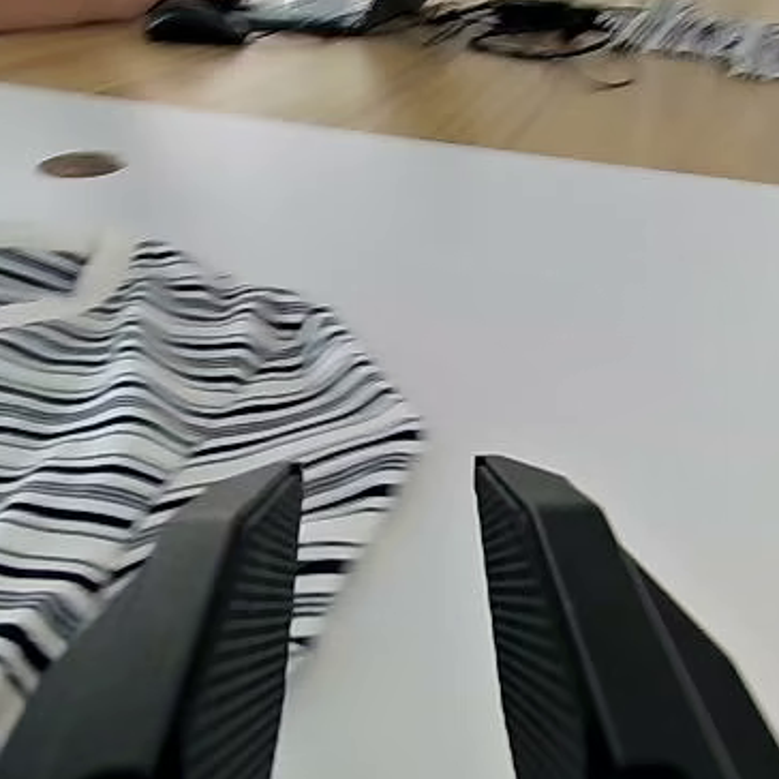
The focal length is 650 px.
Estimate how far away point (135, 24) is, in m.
0.668
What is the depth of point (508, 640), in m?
0.080
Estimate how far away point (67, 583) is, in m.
0.131
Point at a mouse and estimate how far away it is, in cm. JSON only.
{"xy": [185, 20], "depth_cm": 60.9}
